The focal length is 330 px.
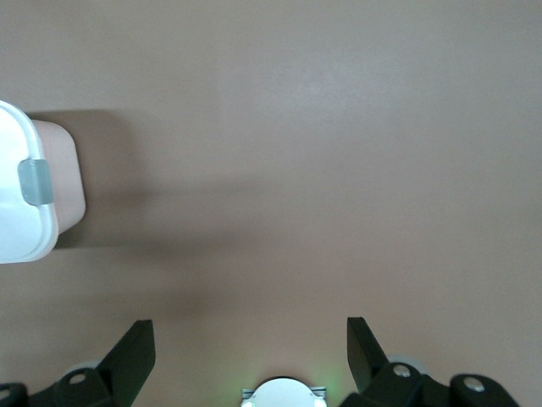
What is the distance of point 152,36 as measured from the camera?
56.4 centimetres

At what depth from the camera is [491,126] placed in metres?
0.60

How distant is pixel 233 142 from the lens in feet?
1.98

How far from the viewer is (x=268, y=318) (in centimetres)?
68.3

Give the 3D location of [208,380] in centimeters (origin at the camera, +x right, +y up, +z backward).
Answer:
(-14.2, -38.6, -71.8)

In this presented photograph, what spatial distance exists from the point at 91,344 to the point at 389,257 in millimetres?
653

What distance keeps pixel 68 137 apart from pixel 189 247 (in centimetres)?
29.1

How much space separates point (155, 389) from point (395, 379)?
2.552 feet

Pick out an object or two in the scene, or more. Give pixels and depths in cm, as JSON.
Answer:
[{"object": "pink tub", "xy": [69, 173], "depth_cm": 56.2}]

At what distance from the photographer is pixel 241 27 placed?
22.06 inches

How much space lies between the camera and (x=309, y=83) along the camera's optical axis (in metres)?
0.58

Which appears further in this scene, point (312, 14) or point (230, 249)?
point (230, 249)

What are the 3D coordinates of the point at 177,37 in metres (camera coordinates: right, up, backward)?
(-0.166, 0.289, -0.564)

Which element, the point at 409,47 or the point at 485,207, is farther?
the point at 485,207

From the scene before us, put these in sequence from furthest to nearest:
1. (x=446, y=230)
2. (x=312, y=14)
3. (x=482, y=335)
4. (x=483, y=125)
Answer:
(x=482, y=335)
(x=446, y=230)
(x=483, y=125)
(x=312, y=14)

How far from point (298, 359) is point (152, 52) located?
673mm

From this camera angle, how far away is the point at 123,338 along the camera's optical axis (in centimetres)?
14.1

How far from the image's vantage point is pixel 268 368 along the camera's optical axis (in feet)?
2.33
